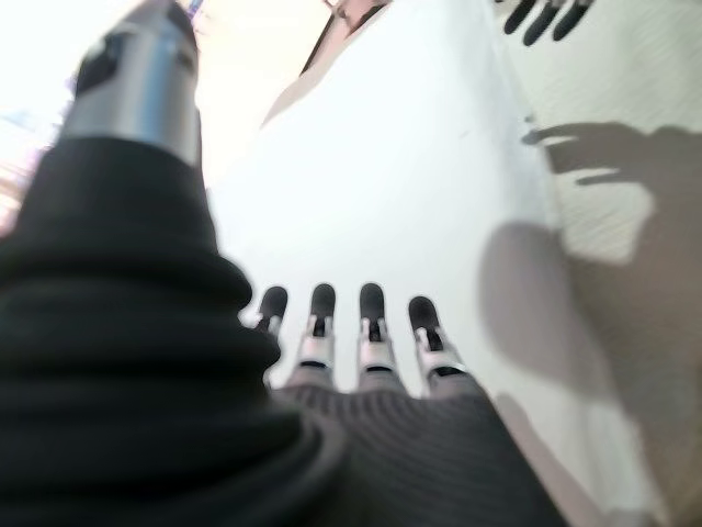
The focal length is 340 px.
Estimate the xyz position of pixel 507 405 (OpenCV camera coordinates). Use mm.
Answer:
(170, 152, 319)

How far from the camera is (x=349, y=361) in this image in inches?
16.54

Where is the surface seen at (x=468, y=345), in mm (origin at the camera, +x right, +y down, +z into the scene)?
(148, 106, 349)

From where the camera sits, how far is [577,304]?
0.345 meters

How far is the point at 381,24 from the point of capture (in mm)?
754

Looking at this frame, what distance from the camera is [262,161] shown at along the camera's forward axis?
86.3cm

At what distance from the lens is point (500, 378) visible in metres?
0.328

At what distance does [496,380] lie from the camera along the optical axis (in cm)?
32.9

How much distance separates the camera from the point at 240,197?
0.857m

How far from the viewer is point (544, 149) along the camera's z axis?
1.329 feet

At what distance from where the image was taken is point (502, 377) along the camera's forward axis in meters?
0.328
